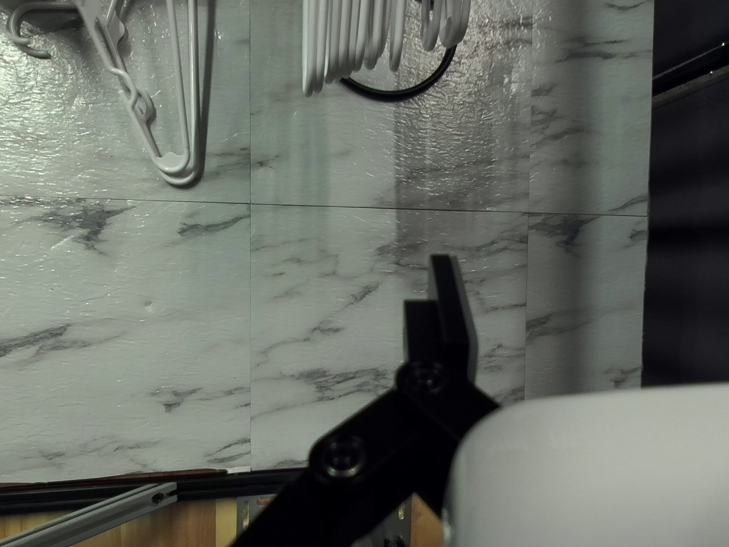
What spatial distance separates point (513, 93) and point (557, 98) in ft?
0.180

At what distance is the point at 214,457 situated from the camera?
21.94 inches

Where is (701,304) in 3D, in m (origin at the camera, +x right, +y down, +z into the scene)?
(0.454, 0.042, 0.708)

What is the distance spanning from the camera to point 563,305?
625 millimetres

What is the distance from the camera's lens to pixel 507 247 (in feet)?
1.999

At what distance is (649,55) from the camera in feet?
2.082

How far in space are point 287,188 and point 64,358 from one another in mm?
274

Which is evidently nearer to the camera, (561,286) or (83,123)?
(83,123)

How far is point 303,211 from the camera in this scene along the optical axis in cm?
56.6

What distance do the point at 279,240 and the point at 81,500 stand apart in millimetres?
317

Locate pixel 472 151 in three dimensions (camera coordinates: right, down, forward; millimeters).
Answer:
(120, -136, 598)

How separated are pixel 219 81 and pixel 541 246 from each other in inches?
15.47

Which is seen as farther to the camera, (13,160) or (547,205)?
(547,205)

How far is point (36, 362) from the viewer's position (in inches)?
20.63

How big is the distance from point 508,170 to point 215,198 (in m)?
0.322

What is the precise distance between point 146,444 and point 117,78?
362 millimetres

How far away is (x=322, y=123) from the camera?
56.6cm

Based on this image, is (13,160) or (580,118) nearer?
(13,160)

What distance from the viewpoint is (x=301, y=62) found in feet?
1.839

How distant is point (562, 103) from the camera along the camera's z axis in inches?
24.24

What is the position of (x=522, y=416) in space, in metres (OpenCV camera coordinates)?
(0.022, 0.020, 0.074)
